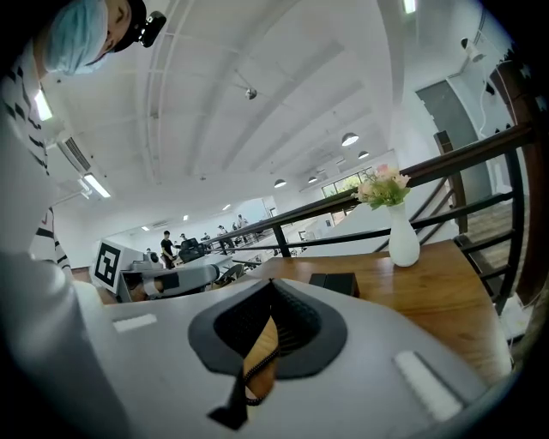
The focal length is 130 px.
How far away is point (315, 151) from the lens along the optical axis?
5.472 metres

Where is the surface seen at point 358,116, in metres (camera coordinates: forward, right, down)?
(3.532, 3.230, -3.762)

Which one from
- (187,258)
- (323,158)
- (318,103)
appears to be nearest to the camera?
(187,258)

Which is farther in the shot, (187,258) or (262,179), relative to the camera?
(262,179)

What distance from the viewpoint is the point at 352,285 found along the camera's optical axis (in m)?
0.286

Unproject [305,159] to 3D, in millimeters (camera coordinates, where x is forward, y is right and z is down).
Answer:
(6054, 1710, -2895)

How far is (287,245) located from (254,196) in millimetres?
5241

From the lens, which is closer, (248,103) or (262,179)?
(248,103)

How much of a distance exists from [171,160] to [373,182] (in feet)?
17.443

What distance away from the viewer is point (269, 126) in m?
3.763

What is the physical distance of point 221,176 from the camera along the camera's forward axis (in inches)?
218.33

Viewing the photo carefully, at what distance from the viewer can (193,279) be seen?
15.7 centimetres

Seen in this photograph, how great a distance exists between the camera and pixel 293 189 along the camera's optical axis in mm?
6404

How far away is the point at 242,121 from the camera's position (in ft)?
10.784

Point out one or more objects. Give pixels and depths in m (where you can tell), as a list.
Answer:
- table (437, 300)
- vase (402, 244)
- telephone (336, 283): 0.321 m
- railing (463, 146)

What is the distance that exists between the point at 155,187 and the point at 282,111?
223.81 inches

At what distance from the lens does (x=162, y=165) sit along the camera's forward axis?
361.0cm

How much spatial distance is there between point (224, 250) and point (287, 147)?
15.389ft
